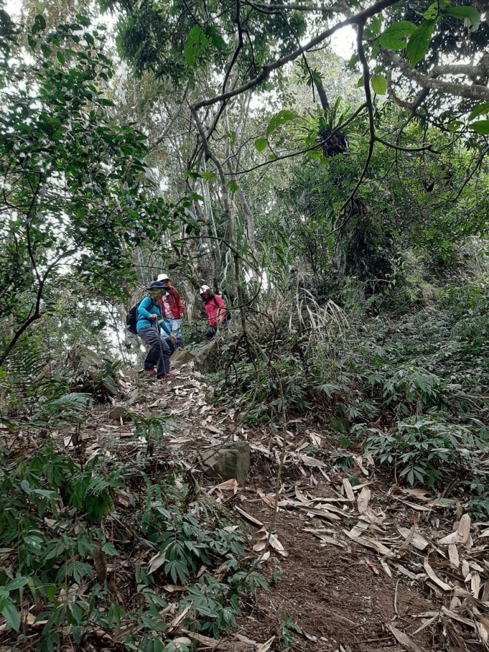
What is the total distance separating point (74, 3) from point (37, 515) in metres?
9.96

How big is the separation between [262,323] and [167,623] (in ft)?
11.1

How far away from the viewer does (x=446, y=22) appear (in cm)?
584

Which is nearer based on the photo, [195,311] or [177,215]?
[177,215]

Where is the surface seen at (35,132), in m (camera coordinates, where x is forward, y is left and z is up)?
(2.48, 1.30, 1.20)

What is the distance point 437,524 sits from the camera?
2918mm

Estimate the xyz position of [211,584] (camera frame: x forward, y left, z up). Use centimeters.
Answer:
(199, 16, -129)

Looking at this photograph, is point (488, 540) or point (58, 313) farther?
point (58, 313)

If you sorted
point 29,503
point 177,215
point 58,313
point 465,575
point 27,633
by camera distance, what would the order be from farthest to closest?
point 58,313 > point 177,215 > point 465,575 > point 29,503 > point 27,633

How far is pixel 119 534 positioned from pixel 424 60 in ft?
25.3

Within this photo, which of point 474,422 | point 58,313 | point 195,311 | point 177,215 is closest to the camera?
point 177,215

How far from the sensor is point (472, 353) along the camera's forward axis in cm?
498

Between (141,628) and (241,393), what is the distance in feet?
10.3

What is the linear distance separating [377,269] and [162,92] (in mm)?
7303

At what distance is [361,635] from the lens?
2.00 m

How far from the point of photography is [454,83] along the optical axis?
15.3 feet

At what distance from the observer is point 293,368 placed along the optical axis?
4.61 m

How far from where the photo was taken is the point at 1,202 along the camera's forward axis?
2488 millimetres

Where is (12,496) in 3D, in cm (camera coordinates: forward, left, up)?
(179, 104, -76)

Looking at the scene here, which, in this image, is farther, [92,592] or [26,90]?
[26,90]

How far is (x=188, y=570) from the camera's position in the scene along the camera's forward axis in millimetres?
2084

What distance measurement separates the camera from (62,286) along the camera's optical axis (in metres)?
4.07

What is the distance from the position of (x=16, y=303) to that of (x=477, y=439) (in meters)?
3.98
